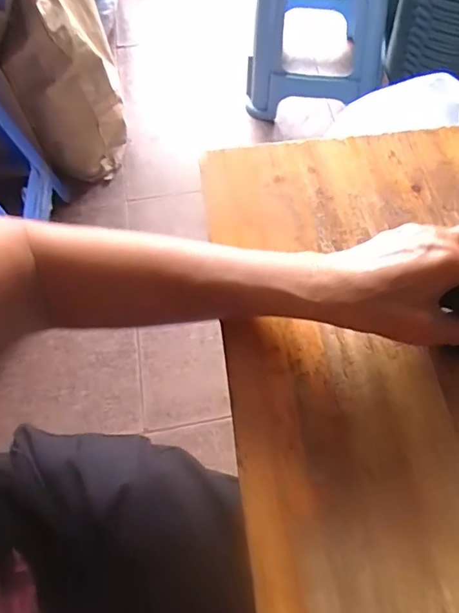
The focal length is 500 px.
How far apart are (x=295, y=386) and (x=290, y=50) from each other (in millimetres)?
1624

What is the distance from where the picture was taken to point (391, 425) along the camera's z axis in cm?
31.5

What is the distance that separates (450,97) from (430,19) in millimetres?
528

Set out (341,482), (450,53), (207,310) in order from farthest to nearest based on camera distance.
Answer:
(450,53) > (207,310) > (341,482)

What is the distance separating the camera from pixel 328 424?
1.043 ft

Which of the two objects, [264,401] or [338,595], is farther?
[264,401]

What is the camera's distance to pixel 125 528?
37.4 cm

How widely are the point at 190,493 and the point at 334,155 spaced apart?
0.297m

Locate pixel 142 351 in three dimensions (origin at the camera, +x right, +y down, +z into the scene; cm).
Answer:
(-18.9, 10.2, 119.8)

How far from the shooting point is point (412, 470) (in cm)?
30.1

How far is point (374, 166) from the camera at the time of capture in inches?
16.22

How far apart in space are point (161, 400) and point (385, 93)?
773 mm

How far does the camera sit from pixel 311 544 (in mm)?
286

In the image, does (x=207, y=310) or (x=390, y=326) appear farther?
(x=207, y=310)

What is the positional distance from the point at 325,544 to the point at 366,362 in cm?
11.6

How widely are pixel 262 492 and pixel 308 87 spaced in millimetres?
1348

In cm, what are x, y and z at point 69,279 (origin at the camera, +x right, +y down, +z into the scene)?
(-9.8, -1.8, 33.5)

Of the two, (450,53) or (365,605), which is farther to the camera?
(450,53)

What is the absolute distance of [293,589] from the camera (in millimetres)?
276

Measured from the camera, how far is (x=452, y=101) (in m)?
0.777

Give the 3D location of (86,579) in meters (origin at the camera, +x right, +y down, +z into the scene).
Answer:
(-0.091, 0.180, 0.353)

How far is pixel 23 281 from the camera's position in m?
0.335

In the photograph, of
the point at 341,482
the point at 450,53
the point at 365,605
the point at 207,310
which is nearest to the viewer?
the point at 365,605
